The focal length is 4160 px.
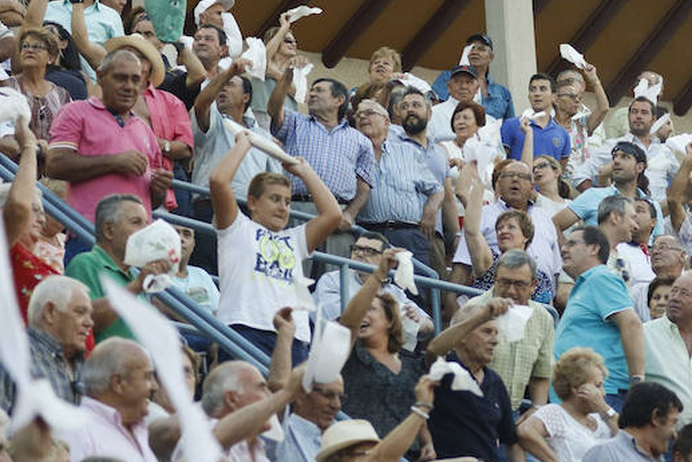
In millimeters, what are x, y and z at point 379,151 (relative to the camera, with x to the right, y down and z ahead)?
(156, -368, 19391)

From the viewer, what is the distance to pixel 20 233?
13.0 m

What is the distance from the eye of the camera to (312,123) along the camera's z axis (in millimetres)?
19194

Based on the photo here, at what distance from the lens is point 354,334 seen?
13829 millimetres

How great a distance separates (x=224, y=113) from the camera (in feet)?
61.6

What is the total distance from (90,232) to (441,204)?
18.3 feet

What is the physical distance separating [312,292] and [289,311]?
460 centimetres

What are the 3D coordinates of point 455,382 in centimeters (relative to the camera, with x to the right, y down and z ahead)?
(34, 46, 1274)

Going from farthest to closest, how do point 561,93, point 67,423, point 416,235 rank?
point 561,93, point 416,235, point 67,423

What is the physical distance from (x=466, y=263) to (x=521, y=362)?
2.80 m

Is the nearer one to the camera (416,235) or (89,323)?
(89,323)

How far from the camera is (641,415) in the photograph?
1393 cm

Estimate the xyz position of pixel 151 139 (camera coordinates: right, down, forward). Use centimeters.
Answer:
(-74, -35, 1593)

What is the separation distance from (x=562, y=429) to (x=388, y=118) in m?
5.20

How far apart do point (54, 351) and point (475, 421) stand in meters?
2.98

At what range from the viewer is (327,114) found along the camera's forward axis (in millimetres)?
19224

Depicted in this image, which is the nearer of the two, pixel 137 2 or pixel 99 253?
pixel 99 253

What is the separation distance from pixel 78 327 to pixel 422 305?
682 cm

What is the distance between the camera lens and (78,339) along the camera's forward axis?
39.2 feet

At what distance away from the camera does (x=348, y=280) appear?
53.0 ft

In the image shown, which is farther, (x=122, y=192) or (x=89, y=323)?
(x=122, y=192)

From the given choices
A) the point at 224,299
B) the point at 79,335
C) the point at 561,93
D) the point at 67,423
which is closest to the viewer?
the point at 67,423

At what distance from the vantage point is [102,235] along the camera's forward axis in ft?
44.5
